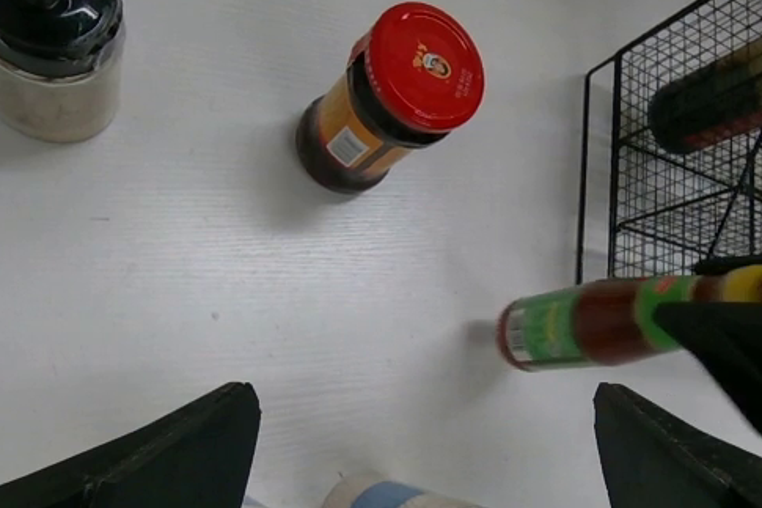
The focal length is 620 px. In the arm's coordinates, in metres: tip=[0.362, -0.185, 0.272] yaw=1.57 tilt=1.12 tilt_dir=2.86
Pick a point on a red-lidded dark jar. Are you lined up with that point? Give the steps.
Red-lidded dark jar: at (410, 84)
Where the gripper would land if lowered vertically: (224, 411)
Error right in the image ≈ 0.054 m
Error up in the image ≈ 0.157 m
Image right, in the arm's axes = (cos(yaw), sin(yaw)) = (cos(1.57), sin(1.57)) = (0.001, 1.000)
Image up, in the arm's axes = (-sin(yaw), cos(yaw)) = (-1.000, 0.001)
Move = error right · image right + error up · image up = 0.054 · (0.001, 1.000) + 0.157 · (-1.000, 0.001) = (-0.157, 0.054) m
New position = tip + move = (0.362, -0.185) + (-0.157, 0.054) = (0.205, -0.131) m
Length of the move = √((-0.157)² + 0.054²) = 0.166 m
Lined up (within 0.02 m)? 0.166 ≥ 0.02, so no
